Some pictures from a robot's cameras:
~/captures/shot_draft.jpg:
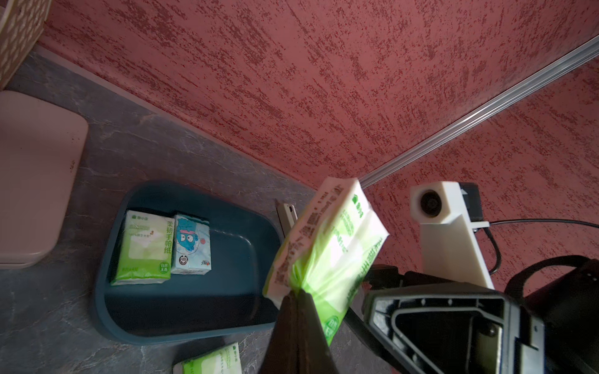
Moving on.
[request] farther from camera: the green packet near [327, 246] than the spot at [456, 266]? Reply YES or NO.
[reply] NO
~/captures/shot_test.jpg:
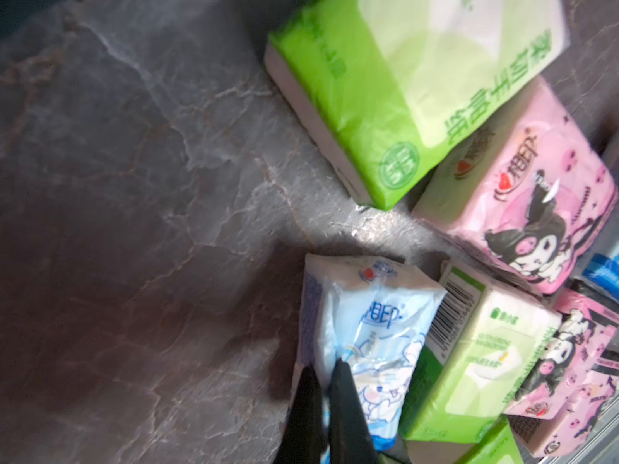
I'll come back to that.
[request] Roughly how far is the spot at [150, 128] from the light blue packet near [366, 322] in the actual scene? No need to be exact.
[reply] 86 mm
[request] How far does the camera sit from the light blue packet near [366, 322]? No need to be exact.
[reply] 87 mm
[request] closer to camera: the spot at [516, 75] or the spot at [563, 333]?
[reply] the spot at [516, 75]
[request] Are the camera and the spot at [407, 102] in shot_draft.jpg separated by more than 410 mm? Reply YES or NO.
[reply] YES
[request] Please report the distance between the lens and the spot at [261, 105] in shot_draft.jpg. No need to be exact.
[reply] 476 mm
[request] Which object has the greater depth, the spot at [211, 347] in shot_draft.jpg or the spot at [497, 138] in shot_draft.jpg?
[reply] the spot at [497, 138] in shot_draft.jpg
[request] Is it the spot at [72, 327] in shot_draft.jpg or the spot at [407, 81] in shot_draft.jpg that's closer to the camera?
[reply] the spot at [72, 327] in shot_draft.jpg
